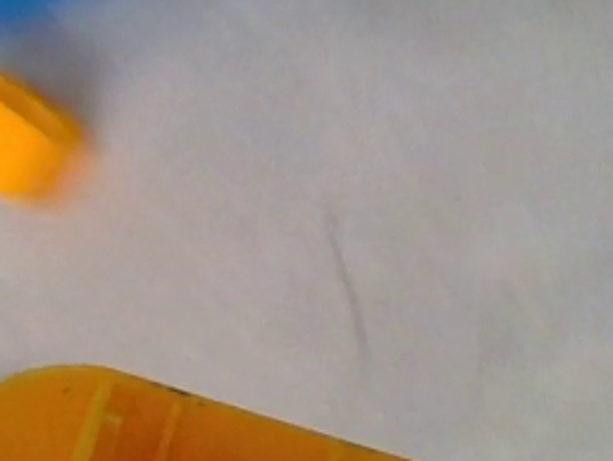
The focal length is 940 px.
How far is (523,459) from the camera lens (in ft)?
0.77

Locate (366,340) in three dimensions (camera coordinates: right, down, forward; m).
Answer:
(0.014, 0.027, 0.238)

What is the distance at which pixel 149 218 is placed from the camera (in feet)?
0.80

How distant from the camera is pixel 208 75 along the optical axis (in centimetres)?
24.3

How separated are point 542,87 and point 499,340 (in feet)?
0.20

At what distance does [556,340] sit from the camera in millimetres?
233

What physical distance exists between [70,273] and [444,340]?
0.10 meters

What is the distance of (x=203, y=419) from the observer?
0.307 feet

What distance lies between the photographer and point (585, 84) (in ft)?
0.76

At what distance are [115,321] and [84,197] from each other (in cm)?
3.4

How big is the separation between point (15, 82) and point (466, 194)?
115 mm

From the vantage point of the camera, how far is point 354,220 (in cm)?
23.9

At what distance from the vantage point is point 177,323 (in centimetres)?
24.3

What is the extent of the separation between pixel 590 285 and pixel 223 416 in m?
0.16

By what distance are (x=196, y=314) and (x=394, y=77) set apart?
7.8 cm

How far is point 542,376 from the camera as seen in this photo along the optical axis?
0.23 m

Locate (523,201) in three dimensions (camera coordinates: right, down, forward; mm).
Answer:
(51, -7, 234)

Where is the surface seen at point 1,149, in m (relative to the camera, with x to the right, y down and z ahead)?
(-0.073, -0.019, 0.217)
